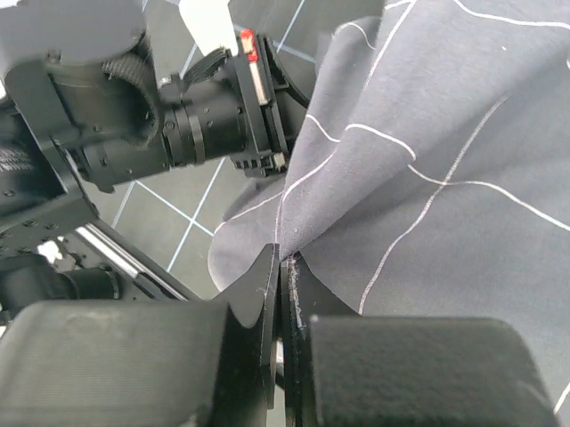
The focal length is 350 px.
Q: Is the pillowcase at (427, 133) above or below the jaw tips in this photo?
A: In the photo, the pillowcase at (427, 133) is above the jaw tips.
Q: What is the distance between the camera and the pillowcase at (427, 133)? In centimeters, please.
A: Its depth is about 17.0 centimeters.
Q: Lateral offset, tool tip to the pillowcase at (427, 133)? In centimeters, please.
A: It's 7.2 centimeters right.
